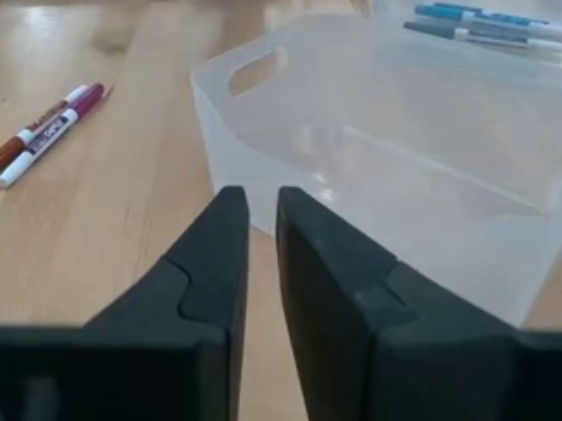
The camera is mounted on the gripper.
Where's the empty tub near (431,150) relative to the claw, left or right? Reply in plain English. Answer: Horizontally, the empty tub near (431,150) is offset from the gripper to the right.
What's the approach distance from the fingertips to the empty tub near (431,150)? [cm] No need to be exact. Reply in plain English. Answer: Moving straight along its axis, the tool tip reaches the level of the empty tub near (431,150) after 24cm.
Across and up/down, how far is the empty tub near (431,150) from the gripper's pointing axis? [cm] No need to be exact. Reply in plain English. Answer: In the end effector's frame, pointing the fingers straight at the empty tub near (431,150) calls for a shift of 14cm right and 9cm down.
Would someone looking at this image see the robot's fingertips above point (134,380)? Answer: Yes.
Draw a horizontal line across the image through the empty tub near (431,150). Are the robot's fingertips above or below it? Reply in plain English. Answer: In the image, the robot's fingertips are below the empty tub near (431,150).
